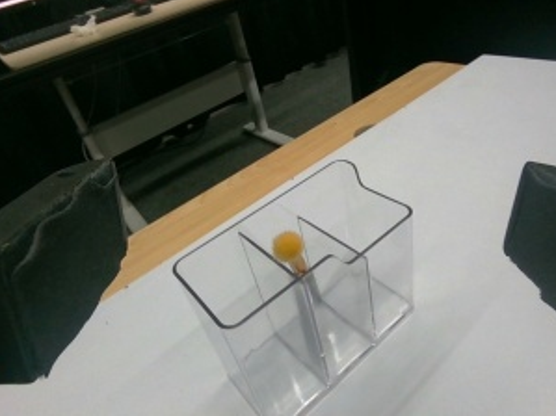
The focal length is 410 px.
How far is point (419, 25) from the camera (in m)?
1.232
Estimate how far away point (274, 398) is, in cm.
21.5
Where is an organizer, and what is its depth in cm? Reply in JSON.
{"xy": [296, 325], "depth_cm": 19.9}
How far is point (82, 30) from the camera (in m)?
1.115
